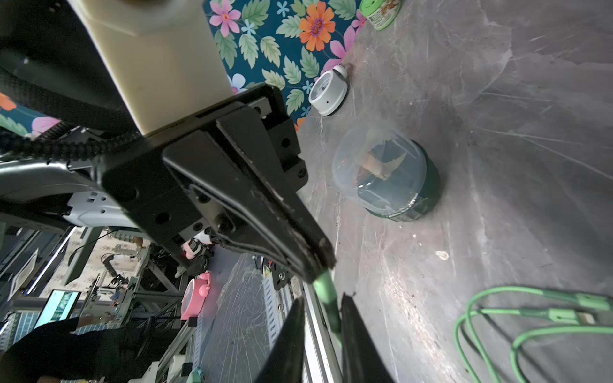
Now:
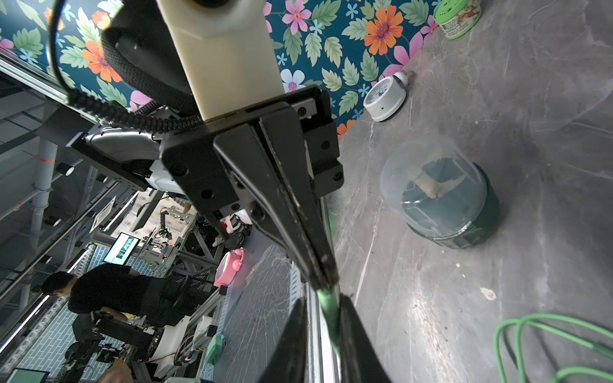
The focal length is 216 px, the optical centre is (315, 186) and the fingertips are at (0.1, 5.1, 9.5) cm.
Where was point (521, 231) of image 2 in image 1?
[459, 193]
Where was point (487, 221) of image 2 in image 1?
[430, 190]
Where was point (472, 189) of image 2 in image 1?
[414, 164]
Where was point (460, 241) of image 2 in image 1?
[412, 213]
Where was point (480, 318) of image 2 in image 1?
[439, 279]
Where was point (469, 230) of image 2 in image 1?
[417, 202]
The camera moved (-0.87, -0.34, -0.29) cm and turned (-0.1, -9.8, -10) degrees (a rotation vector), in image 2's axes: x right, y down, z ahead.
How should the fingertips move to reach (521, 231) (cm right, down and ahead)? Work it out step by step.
Same point in image 1: (459, 193)
Lens distortion: small
With the camera's turn undone = (459, 193) rotated by (0.1, 9.8, 10) degrees = (516, 226)
Disparity in x = 516 - 521 = -5 px, too small to triangulate
Depth ≈ 21.2 cm
Right of the camera ≈ 20.2 cm
Down from the camera ≈ 4.2 cm
From the fingertips = (right, down, depth) - fingertips = (20.2, 4.2, 21.2) - (0.1, 5.1, 9.5) = (20.1, -0.9, 11.7) cm
Between the fingers? no
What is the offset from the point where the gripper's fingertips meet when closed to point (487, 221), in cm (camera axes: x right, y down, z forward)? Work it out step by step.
Same point in image 1: (430, 190)
Lens distortion: small
With the camera's turn undone = (430, 190) rotated by (0.1, 9.8, 10) degrees = (480, 216)
Disparity in x = 480 - 487 = -7 px, too small to triangulate
Depth ≈ 20.6 cm
Right of the camera ≈ 16.3 cm
Down from the camera ≈ 3.2 cm
From the fingertips = (right, down, depth) - fingertips = (16.3, 3.2, 20.6) - (0.1, 5.1, 9.5) = (16.2, -1.9, 11.1) cm
Between the fingers? no
